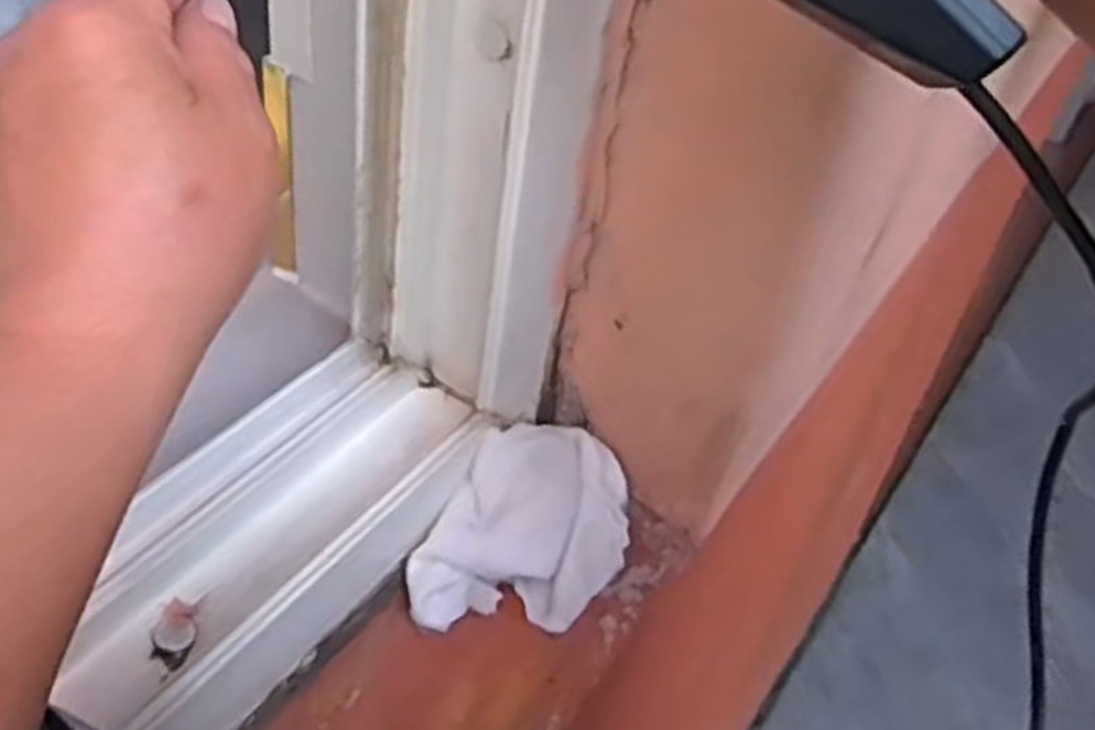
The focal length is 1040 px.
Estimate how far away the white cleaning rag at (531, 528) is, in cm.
47.6
